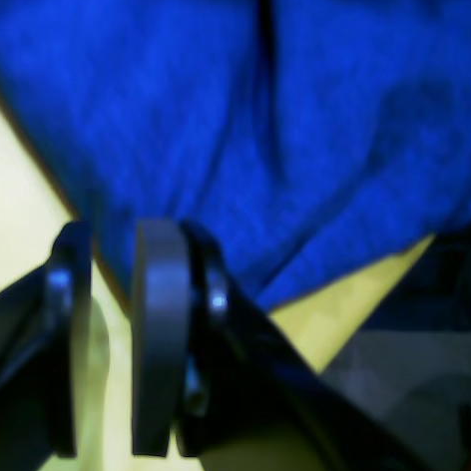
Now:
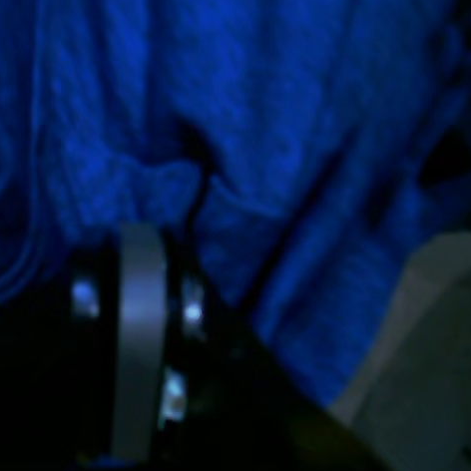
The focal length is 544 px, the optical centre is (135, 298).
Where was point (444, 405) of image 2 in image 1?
out of view
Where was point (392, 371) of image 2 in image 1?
out of view
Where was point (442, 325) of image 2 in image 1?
[398, 433]
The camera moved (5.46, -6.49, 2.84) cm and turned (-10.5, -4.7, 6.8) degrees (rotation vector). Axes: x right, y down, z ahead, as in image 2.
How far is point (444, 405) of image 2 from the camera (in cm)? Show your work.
In image 1: out of view, so can't triangulate
Depth ≈ 140.7 cm
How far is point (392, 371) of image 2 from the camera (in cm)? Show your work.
In image 1: out of view, so can't triangulate
Depth ≈ 132.1 cm
